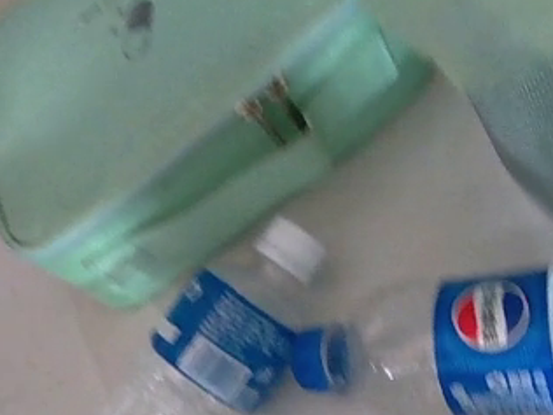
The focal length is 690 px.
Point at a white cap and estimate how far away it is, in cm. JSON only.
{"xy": [284, 244], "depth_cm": 33.6}
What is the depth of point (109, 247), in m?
0.368
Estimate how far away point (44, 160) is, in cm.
38.6
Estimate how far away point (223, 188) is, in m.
0.344
